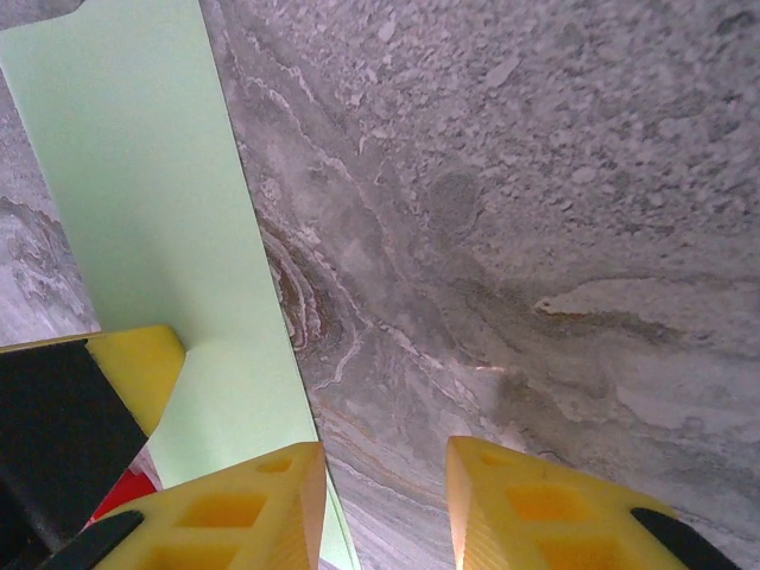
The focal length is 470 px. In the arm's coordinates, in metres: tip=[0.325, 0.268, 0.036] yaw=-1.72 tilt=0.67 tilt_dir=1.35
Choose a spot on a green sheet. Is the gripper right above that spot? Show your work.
Green sheet: at (114, 82)
Where the gripper would land: (438, 411)
Offset right in the picture ≈ -0.113 m
Offset up in the picture ≈ 0.073 m
Picture right, in the arm's axes = (cos(yaw), sin(yaw)) = (cos(-1.72), sin(-1.72)) = (-0.149, -0.989)
Picture up, in the arm's axes = (-sin(yaw), cos(yaw)) = (0.989, -0.149)
Move = offset right · picture right + offset up · picture up = -0.113 · (-0.149, -0.989) + 0.073 · (0.989, -0.149) = (0.089, 0.101) m
Target = tip + move = (0.325, 0.268) + (0.089, 0.101) = (0.414, 0.369) m
Distance to move = √(0.089² + 0.101²) = 0.135 m
Lined up (within 0.02 m)? 0.135 ≥ 0.02, so no
